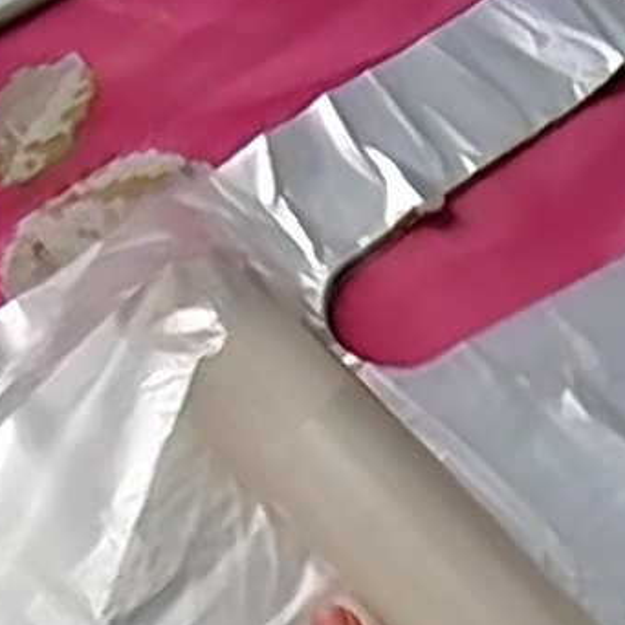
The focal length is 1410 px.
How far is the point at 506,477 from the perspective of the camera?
389mm

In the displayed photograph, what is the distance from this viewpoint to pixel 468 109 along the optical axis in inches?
17.67

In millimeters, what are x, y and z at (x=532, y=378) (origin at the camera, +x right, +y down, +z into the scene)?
(63, 19, 402)

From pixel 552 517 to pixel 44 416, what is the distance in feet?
0.470

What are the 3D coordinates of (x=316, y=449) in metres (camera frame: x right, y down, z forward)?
(0.001, 0.035, 0.366)

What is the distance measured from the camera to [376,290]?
42.2 centimetres

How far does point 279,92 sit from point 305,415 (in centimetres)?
12.9

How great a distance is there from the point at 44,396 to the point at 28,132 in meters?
0.095

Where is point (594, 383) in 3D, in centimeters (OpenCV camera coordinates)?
(8.0, 2.0, 40.1)

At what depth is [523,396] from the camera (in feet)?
1.310

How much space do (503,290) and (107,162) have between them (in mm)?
130

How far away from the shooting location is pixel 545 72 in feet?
1.488

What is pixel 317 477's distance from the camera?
36.4cm

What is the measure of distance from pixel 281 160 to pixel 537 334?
0.096m

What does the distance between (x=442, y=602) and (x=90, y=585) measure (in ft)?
0.281

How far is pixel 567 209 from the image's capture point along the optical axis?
1.424 ft

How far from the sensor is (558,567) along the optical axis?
14.89 inches

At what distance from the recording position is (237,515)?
0.387 meters
